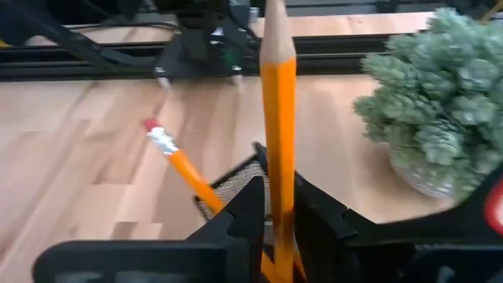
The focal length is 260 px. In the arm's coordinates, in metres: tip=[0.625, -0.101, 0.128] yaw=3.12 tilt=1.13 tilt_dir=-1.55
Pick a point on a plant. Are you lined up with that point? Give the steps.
Plant: pixel (430, 112)
Going straight down, the gripper lands at: (282, 275)
Gap right in the picture ≈ 0.098 m
Gap up in the picture ≈ 0.062 m
Picture right, in the arm's axes = (cos(yaw), sin(yaw)) = (cos(3.12), sin(3.12)) = (-1.000, 0.022)
Picture up, in the arm's axes = (-sin(yaw), cos(yaw)) = (-0.022, -1.000)
Move = gap right · picture right + gap up · picture up = 0.098 · (-1.000, 0.022) + 0.062 · (-0.022, -1.000) = (-0.099, -0.060) m
New position = tip + move = (0.625, -0.101) + (-0.099, -0.060) = (0.526, -0.161) m
Length of the move = √((-0.099)² + (-0.060)²) = 0.116 m
Lined up (within 0.02 m)? 0.116 ≥ 0.02, so no
